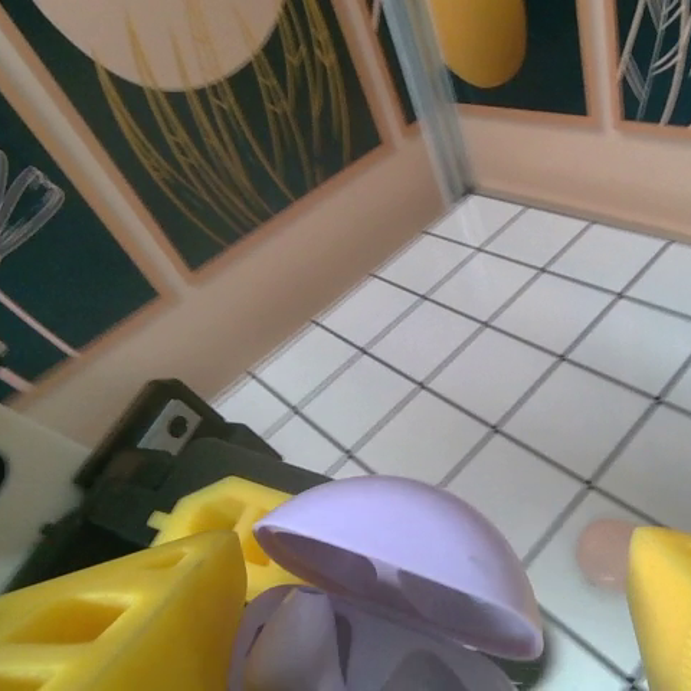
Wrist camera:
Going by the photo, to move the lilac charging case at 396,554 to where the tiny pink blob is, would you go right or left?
right
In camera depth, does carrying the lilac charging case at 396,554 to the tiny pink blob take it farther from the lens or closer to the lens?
farther
